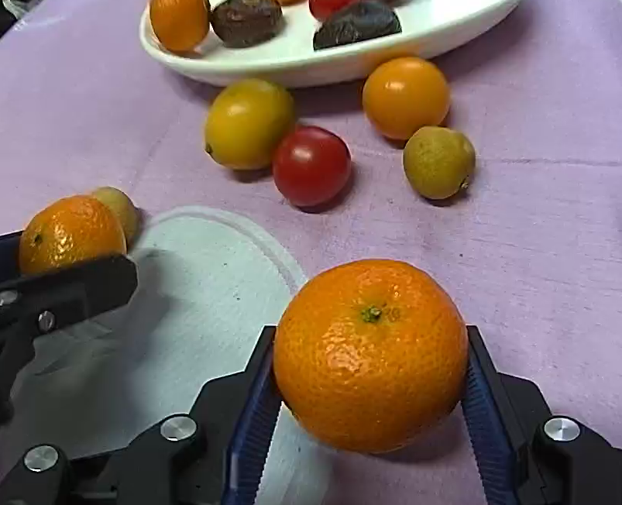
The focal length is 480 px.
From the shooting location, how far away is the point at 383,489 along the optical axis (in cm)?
12.3

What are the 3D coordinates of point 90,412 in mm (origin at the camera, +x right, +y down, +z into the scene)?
(-85, 61, 161)

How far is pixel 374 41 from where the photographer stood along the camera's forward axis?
183 mm

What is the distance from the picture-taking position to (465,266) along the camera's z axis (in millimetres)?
158

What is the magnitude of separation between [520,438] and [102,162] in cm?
24.7

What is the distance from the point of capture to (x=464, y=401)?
0.340 ft

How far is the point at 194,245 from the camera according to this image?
0.194 metres

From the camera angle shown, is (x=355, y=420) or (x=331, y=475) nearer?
(x=355, y=420)

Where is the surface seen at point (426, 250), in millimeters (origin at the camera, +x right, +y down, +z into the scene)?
(41, 0, 165)

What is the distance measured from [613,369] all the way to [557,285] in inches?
1.38

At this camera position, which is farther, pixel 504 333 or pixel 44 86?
pixel 44 86

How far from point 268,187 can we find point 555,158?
12.1 centimetres

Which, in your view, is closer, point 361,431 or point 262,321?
point 361,431

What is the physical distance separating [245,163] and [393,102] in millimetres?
65

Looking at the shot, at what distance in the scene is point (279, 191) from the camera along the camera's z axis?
0.199 metres

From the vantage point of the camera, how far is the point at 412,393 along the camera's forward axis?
9.3 cm

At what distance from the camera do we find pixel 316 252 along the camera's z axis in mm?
177

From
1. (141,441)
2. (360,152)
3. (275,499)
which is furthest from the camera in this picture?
(360,152)

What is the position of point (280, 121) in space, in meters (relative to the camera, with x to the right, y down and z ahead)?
(-0.013, -0.052, 0.188)

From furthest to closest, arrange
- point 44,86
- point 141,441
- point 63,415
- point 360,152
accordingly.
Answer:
point 44,86
point 360,152
point 63,415
point 141,441

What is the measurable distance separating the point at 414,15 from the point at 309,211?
147 mm

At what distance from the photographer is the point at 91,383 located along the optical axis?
0.551 ft

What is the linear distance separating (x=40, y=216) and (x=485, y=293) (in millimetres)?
157
